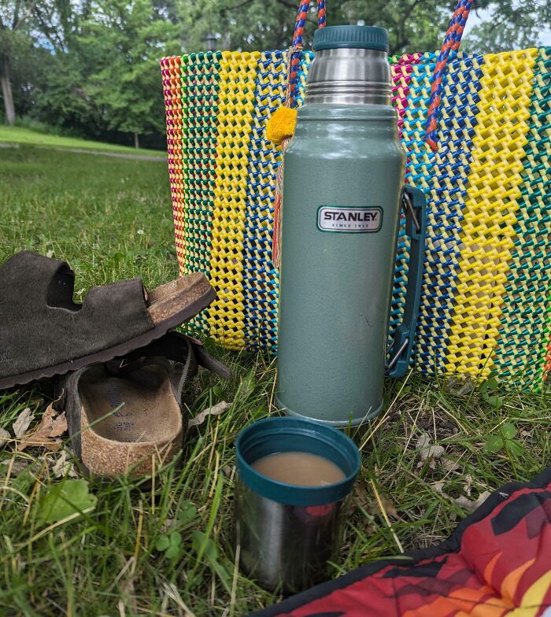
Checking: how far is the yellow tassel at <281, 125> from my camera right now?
~737 millimetres
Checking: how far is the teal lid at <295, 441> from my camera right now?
~663 millimetres
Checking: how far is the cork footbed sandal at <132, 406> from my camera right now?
~770 millimetres
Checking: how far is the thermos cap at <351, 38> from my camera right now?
~657 millimetres
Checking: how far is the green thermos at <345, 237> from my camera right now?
~690 millimetres
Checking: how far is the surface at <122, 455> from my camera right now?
~661 millimetres
